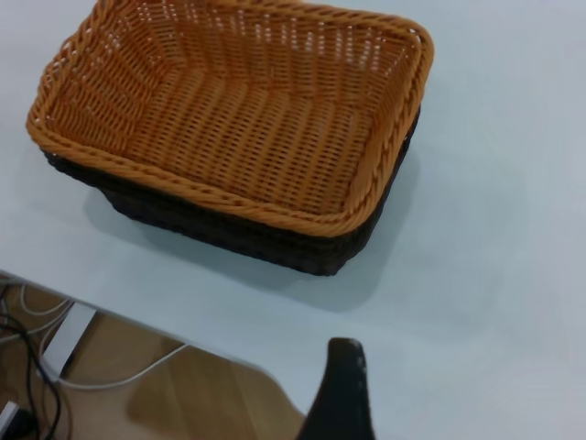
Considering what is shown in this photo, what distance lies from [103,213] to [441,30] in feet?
1.404

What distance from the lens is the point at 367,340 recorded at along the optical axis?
487 millimetres

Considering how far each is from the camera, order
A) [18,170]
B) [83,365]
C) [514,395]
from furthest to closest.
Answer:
[83,365], [18,170], [514,395]

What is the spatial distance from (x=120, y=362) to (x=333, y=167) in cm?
102.1

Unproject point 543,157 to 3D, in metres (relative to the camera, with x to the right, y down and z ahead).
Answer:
(0.251, -0.066, 0.553)

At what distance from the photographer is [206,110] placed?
0.575m

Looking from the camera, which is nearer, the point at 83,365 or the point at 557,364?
the point at 557,364

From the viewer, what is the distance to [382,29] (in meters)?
0.462

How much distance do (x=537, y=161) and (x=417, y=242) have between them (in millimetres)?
147

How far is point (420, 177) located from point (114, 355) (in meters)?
1.039

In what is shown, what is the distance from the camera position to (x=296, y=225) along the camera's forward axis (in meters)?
0.396

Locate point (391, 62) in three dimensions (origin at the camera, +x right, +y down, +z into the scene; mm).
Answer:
(88, -139, 480)

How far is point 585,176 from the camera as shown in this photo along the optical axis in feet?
1.764

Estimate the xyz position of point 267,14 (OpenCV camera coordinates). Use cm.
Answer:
(-1.8, -18.8, 49.9)

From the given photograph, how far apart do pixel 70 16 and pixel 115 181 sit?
0.375m

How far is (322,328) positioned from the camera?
0.496m

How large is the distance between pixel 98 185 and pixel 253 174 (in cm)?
14.1

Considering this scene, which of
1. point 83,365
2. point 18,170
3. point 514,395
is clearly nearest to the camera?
point 514,395

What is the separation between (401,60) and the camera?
1.541 feet

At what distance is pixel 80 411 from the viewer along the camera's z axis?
1311 millimetres

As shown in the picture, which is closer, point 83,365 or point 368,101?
point 368,101

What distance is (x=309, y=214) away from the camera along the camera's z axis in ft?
1.313
